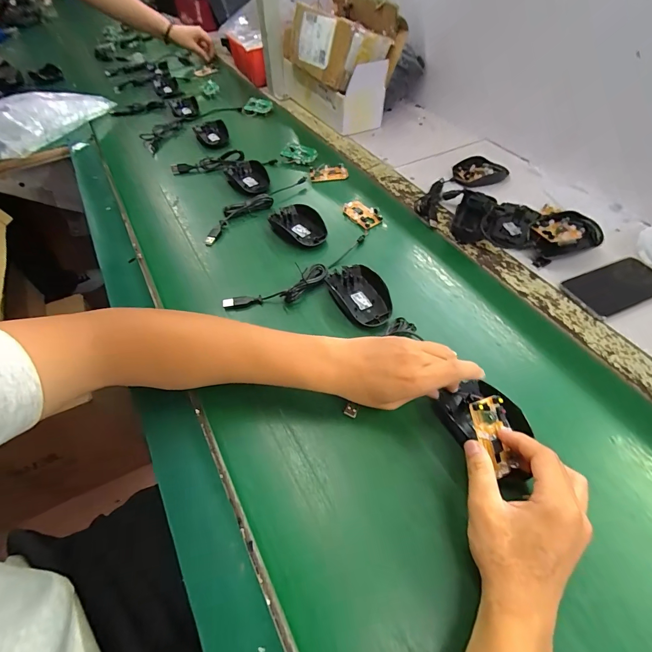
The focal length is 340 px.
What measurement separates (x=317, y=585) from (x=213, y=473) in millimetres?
126

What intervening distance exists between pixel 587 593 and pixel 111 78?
4.639 feet

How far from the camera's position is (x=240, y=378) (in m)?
0.32

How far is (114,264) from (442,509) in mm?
512

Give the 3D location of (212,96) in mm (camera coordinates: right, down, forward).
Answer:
(-282, -569, 854)

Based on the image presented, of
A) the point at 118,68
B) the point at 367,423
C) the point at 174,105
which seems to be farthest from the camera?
the point at 118,68

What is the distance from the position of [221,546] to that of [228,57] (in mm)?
1281

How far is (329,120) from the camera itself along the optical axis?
71.5 cm

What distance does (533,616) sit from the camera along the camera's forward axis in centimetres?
21.4

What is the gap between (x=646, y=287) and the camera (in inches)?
18.27

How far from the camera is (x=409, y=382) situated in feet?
0.96

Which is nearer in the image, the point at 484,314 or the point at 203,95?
the point at 484,314

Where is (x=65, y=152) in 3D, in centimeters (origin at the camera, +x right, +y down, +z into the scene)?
(-53.1, -35.4, 70.1)

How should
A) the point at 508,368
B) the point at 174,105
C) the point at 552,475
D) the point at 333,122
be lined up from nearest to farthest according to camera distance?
the point at 552,475, the point at 508,368, the point at 333,122, the point at 174,105

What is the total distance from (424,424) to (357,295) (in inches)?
6.98

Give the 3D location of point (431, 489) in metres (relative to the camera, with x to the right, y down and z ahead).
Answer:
(0.093, 0.145, 0.305)

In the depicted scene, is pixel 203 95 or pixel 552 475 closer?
pixel 552 475

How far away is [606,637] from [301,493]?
9.61 inches

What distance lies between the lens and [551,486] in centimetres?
24.6

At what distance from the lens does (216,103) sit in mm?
841

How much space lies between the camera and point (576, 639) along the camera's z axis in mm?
248

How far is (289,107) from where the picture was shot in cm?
80.7

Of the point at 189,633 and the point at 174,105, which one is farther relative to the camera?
the point at 174,105
